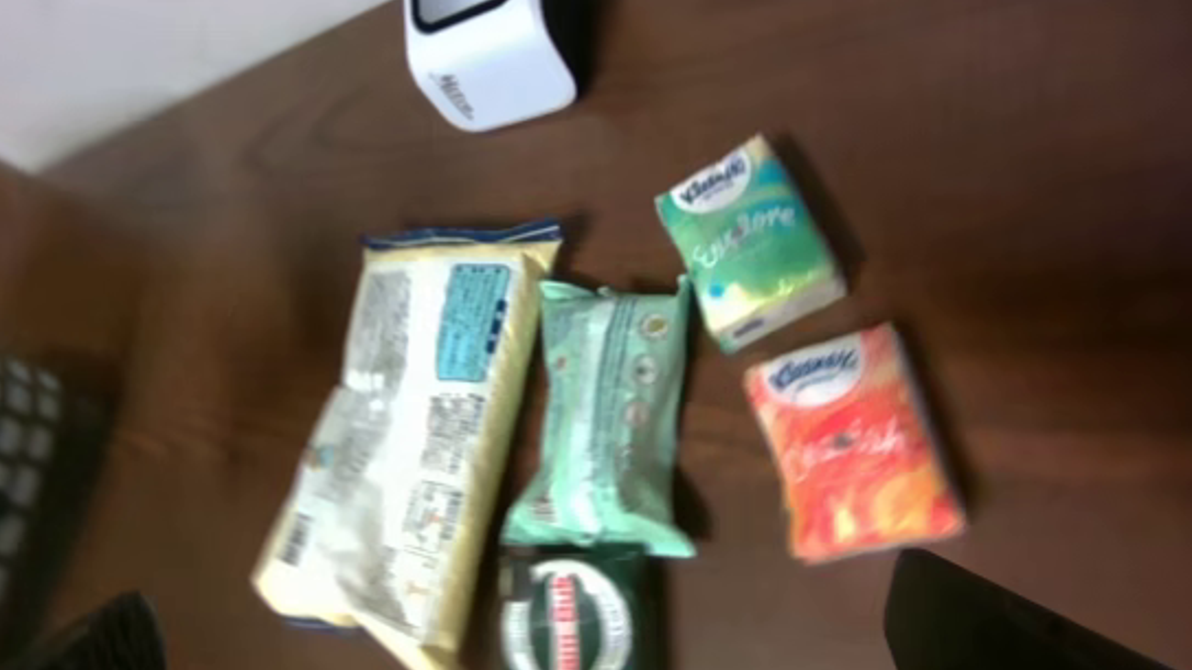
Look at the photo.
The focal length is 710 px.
Query: Tell me the actual length of the packet at (369,559). Use cm.
Result: 19.6cm.
Query: Say which is more distant from the camera: the packet at (369,559) or the pale green pouch at (593,499).
Result: The packet.
